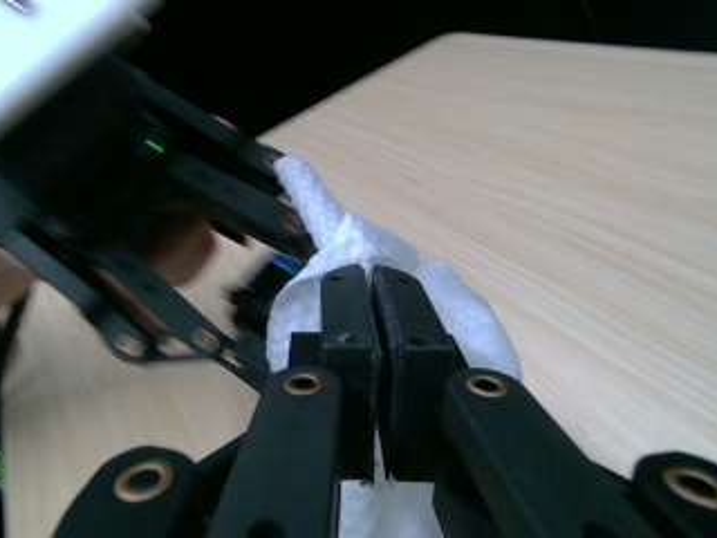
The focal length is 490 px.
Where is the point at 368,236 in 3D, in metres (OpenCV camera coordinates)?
(0.002, -0.008, 0.124)

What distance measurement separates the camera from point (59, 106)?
13.2cm

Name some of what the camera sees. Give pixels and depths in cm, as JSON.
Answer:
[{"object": "wet wipe", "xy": [348, 254], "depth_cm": 11.9}]

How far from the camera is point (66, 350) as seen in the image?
342 mm

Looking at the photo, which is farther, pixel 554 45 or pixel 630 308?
pixel 554 45

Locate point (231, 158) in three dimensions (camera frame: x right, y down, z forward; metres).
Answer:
(-0.044, -0.038, 0.164)

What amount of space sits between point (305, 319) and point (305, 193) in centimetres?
4.8

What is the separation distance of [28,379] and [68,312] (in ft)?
0.22

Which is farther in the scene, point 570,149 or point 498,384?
point 570,149

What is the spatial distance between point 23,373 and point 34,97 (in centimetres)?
30.3

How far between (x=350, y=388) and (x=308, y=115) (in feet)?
1.69

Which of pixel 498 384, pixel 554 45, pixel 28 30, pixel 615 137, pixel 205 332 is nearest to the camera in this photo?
pixel 498 384

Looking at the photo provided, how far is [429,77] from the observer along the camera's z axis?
1.775 feet

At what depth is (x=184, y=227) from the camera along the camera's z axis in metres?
0.19

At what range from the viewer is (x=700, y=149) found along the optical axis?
334mm

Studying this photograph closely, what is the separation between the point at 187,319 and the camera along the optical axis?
0.465 ft

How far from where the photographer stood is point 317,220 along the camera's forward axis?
13.3 cm

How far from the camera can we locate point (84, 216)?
0.14 m
